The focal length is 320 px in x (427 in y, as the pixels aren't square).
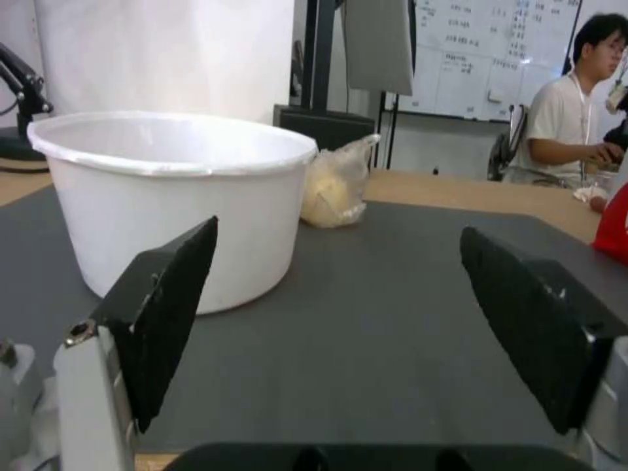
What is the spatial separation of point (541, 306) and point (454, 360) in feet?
0.492

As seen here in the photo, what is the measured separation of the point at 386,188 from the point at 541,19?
307.4 centimetres

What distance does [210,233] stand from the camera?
12.2 cm

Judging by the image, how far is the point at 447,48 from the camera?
2.728 meters

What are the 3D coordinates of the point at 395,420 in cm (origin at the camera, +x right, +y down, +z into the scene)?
(4.6, 7.8, 17.9)

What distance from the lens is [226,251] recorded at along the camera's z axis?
0.710 ft

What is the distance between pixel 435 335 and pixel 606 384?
0.174 metres

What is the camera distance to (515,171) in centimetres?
202.1

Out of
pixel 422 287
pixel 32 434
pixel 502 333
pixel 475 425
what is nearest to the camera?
pixel 32 434

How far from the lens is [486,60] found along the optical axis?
2.784 m

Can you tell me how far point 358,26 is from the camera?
177.0 cm

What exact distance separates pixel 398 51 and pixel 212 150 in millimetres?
1545

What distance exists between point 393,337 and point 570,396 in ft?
0.521

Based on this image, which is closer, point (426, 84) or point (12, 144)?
point (12, 144)

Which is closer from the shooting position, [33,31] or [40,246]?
[40,246]

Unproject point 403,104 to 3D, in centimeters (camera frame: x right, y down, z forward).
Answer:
(79.8, -87.8, 280.3)

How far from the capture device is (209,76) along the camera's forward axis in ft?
2.399

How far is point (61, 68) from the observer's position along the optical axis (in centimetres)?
69.8

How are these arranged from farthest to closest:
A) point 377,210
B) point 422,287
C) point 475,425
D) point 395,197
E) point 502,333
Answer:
point 395,197, point 377,210, point 422,287, point 475,425, point 502,333

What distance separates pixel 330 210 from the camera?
39.1 cm

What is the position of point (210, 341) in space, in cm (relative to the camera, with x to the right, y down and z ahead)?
(-6.9, 5.2, 21.2)

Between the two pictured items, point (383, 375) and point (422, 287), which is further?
point (422, 287)

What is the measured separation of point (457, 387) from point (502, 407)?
2.7cm
